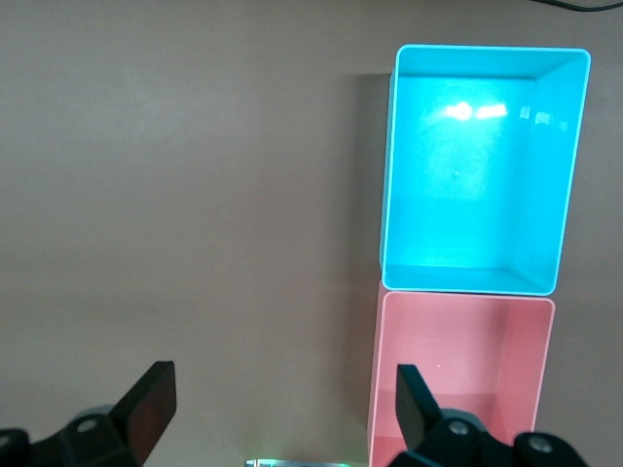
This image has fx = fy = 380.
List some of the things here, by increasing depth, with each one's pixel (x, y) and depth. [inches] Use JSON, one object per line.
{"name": "blue plastic bin", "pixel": [483, 141], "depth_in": 22.8}
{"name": "pink plastic bin", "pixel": [484, 356], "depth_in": 25.1}

